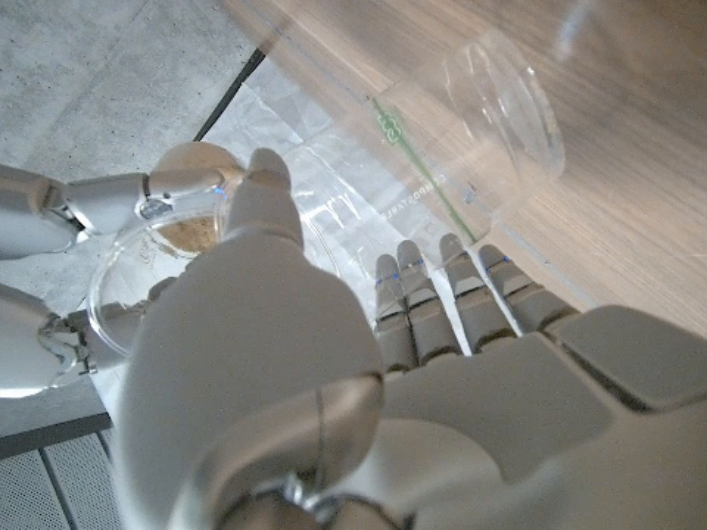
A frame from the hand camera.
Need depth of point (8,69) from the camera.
70.5 centimetres

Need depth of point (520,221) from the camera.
29.5 centimetres

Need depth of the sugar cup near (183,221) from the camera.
17.3 centimetres

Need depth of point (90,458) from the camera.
141.6 centimetres

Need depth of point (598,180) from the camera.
16.1 centimetres

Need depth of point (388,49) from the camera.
25.2 centimetres

